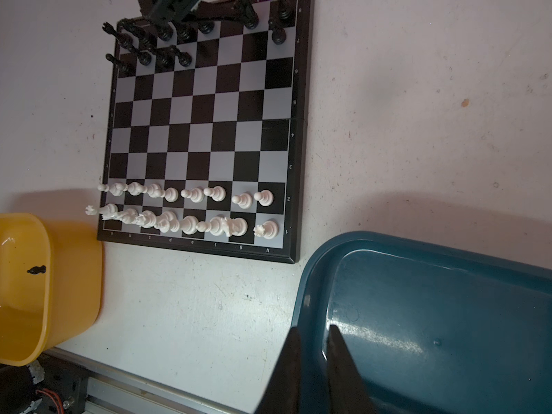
In the tool frame, the teal tray @ [494, 341] is offset from the fingertips by sixteen centimetres to the right, ten centimetres down and seven centimetres forward.
